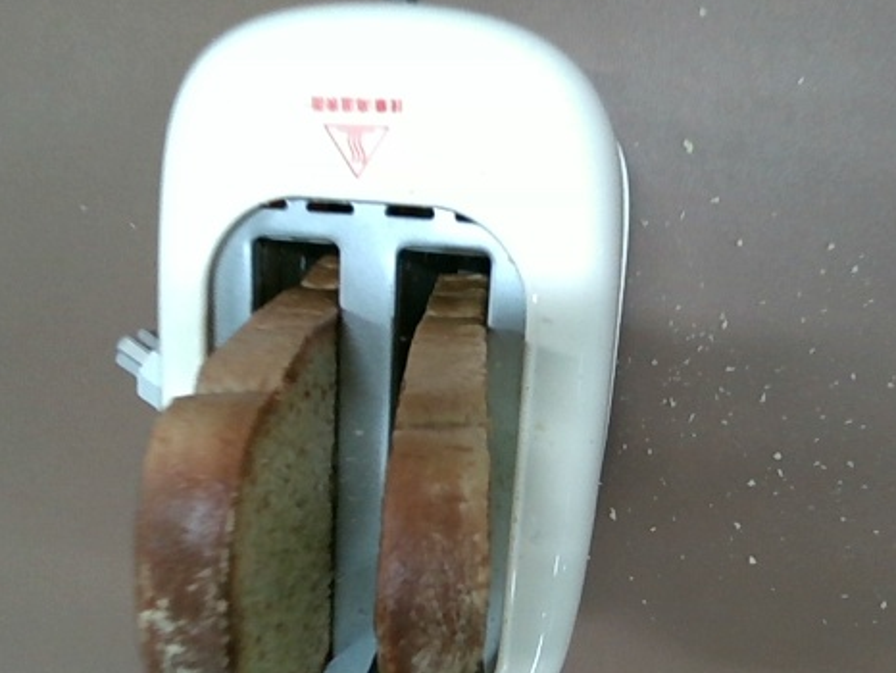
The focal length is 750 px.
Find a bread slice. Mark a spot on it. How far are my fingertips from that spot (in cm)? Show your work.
Where the fingertips would meet: pixel (432, 659), depth ≈ 16.4 cm
Bread slice: pixel (431, 600), depth ≈ 12.0 cm
Forward = object depth − fingertip depth = 12.0 − 16.4 = -4.4 cm
Right of the fingertips ≈ 0.3 cm
Down from the fingertips ≈ -2.6 cm
Total distance = √(forward² + right² + down²) = √((-4.4)² + 0.3² + (-2.6)²) = 5.1 cm
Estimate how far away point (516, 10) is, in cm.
32.9
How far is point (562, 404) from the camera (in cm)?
19.7
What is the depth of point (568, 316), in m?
0.192
